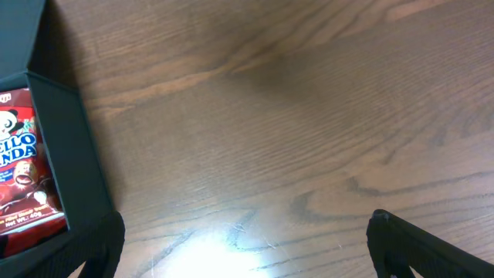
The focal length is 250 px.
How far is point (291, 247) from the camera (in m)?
0.313
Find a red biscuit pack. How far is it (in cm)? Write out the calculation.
Position in the image: (29, 204)
Edge pixels: (32, 104), (32, 226)
Size in pixels = 226 − 104 = 122 px
Actual size ≈ 12.4 cm
Distance = focal length × actual size ÷ size in pixels = 250 × 12.4 ÷ 122 = 25.4 cm
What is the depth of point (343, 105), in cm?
32.9
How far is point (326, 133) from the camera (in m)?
0.326
